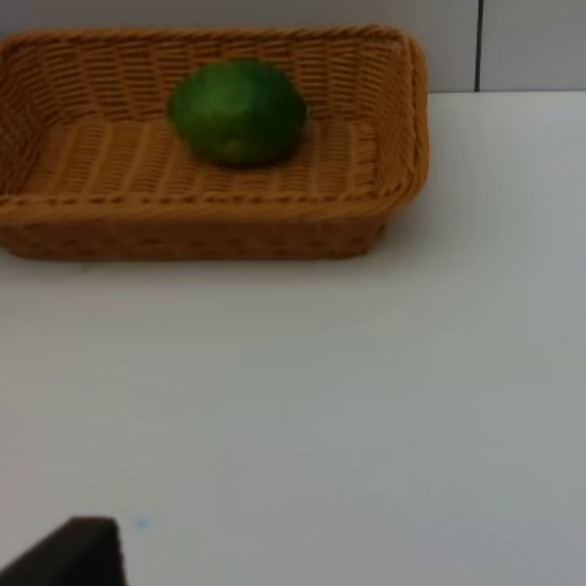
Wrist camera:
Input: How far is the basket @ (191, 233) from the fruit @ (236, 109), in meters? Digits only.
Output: 0.102
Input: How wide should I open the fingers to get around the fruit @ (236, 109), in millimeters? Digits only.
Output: 92
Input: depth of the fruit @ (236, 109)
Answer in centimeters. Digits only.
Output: 57.8
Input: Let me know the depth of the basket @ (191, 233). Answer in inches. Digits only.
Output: 20.6
